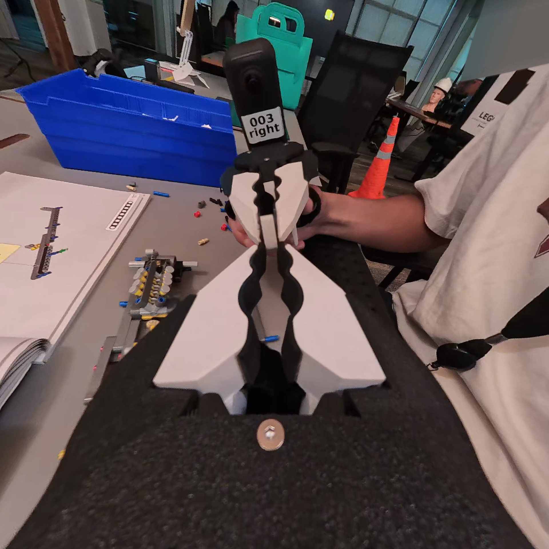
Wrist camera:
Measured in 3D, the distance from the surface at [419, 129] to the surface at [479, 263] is 441.9 centimetres.
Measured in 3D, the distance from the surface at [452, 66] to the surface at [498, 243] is 703.7 centimetres.
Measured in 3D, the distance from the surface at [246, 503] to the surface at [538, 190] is 34.9 centimetres.
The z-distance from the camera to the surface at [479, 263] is 25.7 centimetres.
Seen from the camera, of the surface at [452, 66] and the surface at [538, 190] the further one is the surface at [452, 66].
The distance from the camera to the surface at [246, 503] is 4.1 centimetres.
